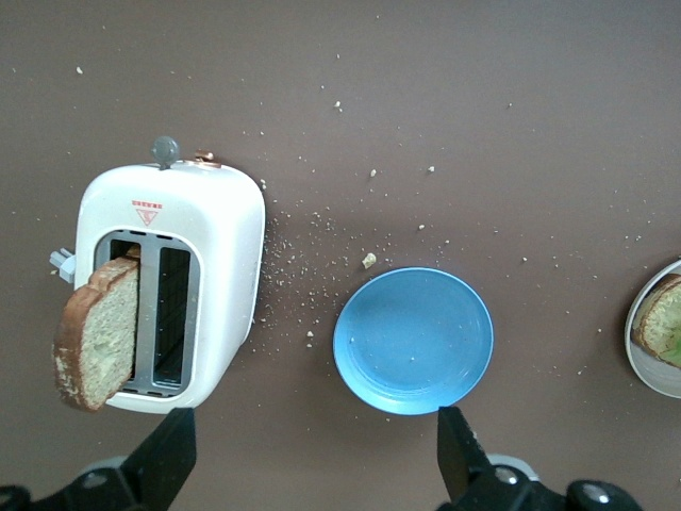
**Question:** Say the depth of the plate at pixel column 415, row 334.
(a) 524mm
(b) 1114mm
**Answer:** a

**Question:** what is distance of the bread slice at pixel column 93, row 350 to the camera
(a) 206mm
(b) 299mm
(c) 142mm
**Answer:** b

**Question:** Determine the distance from the plate at pixel column 415, row 334 to the bread slice at pixel column 93, row 350.
(a) 654mm
(b) 356mm
**Answer:** b

